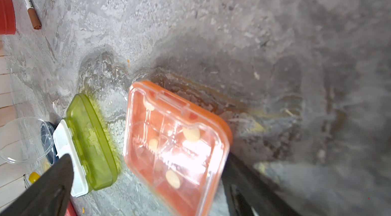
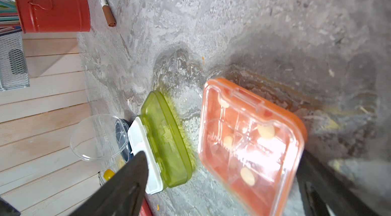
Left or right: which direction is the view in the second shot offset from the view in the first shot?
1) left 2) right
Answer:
1)
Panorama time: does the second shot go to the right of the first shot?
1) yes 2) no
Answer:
2)
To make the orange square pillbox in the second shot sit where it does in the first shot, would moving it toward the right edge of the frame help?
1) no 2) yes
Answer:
1)
